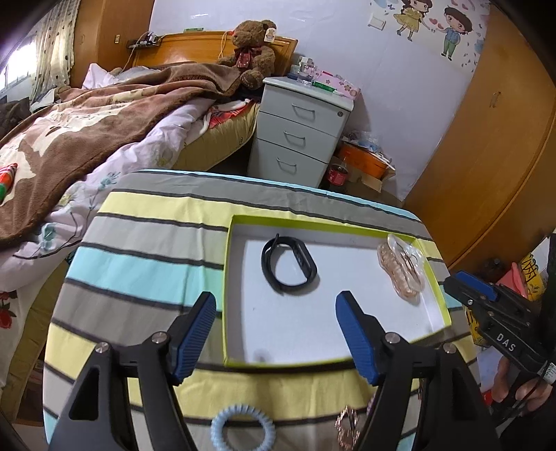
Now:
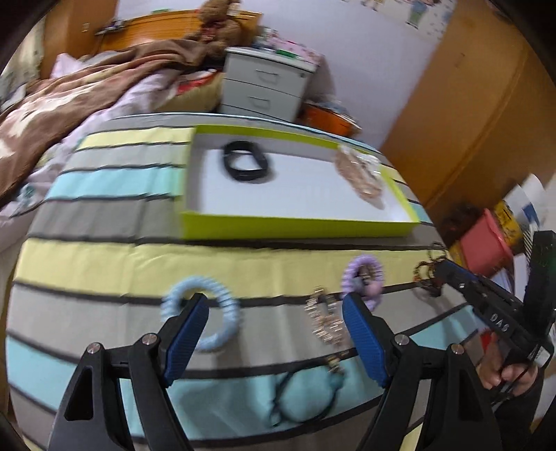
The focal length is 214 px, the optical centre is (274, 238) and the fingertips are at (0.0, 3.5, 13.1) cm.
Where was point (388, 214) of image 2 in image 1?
[423, 312]
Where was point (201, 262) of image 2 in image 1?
[241, 389]
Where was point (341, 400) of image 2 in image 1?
out of view
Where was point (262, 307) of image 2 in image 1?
[296, 426]
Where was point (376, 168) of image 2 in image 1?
[420, 264]
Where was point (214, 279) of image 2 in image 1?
[254, 405]
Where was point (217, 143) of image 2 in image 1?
[256, 234]
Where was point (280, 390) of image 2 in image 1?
out of view
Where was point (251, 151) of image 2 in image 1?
[292, 248]
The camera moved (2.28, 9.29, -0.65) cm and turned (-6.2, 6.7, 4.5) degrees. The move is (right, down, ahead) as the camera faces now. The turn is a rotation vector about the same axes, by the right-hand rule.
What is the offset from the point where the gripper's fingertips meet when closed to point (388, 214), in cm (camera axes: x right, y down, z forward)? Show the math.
Match in image 1: (423, 312)
Lens distortion: too large to triangulate
Depth by eye ~ 27.5 cm
Right of the camera ~ 16.3 cm
Down from the camera ~ -3.4 cm
Offset = (right, down, depth) - fingertips = (16.3, -3.4, 27.5) - (0.0, 3.5, 13.1) = (16.3, -6.9, 14.4) cm
Between the fingers? no
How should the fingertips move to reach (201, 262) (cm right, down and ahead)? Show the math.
Match in image 1: (241, 389)
Lens distortion: too large to triangulate
Depth by eye ~ 16.0 cm
Right of the camera ~ -5.8 cm
Down from the camera ~ 1.9 cm
Offset = (right, down, depth) - fingertips = (-5.8, 1.9, 16.0) - (0.0, 3.5, 13.1) = (-5.8, -1.6, 2.9) cm
Between the fingers? no
